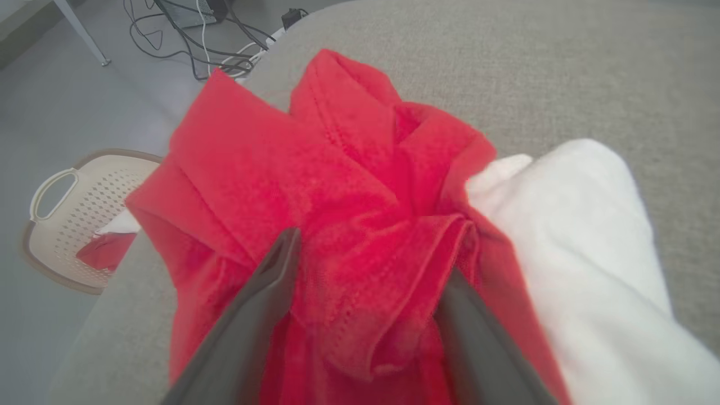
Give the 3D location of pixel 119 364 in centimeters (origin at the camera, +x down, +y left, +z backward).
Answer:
(6.3, 10.2, -11.3)

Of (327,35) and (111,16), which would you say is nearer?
(327,35)

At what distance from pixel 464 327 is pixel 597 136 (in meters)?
0.11

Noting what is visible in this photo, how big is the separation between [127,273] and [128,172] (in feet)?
1.79

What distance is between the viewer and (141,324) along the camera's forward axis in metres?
0.12

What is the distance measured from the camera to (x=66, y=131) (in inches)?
33.72

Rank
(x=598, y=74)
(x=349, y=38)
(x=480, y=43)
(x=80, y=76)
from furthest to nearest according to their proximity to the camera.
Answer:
(x=80, y=76) > (x=349, y=38) > (x=480, y=43) > (x=598, y=74)

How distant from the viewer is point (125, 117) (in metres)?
0.84

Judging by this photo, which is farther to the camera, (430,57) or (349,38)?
(349,38)

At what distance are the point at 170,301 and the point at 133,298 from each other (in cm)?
2.4

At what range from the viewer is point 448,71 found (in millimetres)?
150

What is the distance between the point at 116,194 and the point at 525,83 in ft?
2.45

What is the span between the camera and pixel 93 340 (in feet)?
0.40

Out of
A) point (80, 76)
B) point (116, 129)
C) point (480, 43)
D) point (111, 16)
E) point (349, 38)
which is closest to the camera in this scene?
point (480, 43)

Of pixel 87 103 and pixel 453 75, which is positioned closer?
pixel 453 75

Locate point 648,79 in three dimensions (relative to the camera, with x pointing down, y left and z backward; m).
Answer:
(-0.068, -0.142, -0.126)

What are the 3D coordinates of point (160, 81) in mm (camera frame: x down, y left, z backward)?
(-450, 658, -892)

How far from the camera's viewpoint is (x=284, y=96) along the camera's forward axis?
170 mm

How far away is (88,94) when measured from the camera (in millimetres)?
933

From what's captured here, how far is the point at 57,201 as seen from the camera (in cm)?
51.6

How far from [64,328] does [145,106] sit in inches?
26.14

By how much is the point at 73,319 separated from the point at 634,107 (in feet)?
2.79

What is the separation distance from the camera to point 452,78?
0.15 meters
